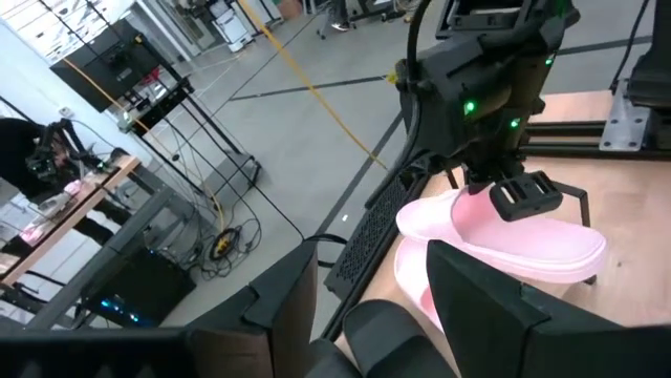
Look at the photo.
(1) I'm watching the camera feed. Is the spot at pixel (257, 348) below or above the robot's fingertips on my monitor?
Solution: below
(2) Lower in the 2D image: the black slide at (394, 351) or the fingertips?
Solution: the black slide at (394, 351)
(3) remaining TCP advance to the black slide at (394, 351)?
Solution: approx. 0.212 m
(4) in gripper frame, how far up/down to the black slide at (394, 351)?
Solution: down by 0.254 m
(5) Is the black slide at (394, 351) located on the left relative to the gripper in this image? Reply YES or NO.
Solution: NO
